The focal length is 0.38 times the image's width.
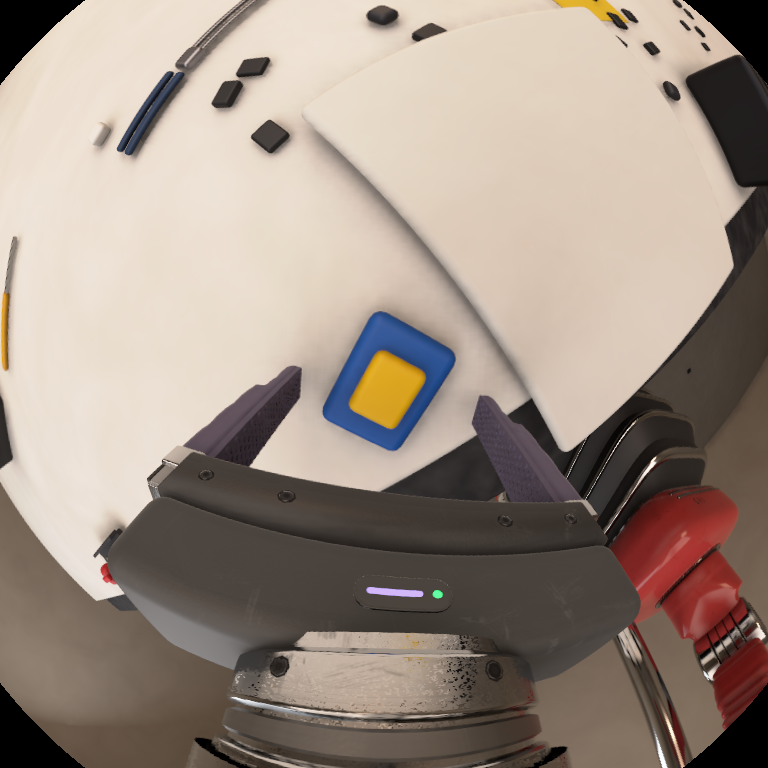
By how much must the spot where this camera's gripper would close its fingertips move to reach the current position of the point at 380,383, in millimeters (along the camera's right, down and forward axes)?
(-6, -9, -10)

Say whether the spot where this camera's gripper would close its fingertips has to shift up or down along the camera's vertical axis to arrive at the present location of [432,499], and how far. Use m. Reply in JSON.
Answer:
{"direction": "down", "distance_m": 0.023}

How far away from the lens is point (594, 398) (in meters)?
0.208

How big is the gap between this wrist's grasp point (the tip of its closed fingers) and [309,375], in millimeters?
66

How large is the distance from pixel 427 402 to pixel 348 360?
0.212 ft

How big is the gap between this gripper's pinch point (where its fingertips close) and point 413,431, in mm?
48

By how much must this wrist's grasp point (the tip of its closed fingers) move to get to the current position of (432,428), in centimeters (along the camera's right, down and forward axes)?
(3.6, 2.8, 2.9)

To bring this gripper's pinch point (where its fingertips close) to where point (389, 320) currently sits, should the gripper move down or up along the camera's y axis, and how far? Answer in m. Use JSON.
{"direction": "up", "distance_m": 0.052}

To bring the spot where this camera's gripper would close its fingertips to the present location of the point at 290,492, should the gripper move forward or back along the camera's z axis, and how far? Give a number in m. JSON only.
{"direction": "back", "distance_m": 0.139}

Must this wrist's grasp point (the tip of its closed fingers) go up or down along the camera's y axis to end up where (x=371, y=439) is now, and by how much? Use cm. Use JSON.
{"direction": "down", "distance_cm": 3.4}

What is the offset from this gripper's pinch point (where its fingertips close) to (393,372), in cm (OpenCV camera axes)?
(0.2, -1.7, -1.3)

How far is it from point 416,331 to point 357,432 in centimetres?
8.7

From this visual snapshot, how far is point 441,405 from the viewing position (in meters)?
0.231

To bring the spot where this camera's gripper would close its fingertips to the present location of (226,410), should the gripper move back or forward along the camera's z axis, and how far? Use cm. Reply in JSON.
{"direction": "back", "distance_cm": 8.5}

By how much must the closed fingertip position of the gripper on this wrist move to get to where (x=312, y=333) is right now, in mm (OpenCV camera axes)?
(-57, -47, 5)

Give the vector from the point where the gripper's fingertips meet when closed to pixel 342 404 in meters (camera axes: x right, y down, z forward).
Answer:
(-0.034, 0.006, 0.004)

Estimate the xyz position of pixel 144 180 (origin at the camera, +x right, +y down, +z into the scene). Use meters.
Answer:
(-0.226, -0.192, 0.162)

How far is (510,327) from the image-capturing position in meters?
0.188

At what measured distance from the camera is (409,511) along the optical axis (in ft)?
0.231

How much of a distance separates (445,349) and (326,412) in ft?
0.322
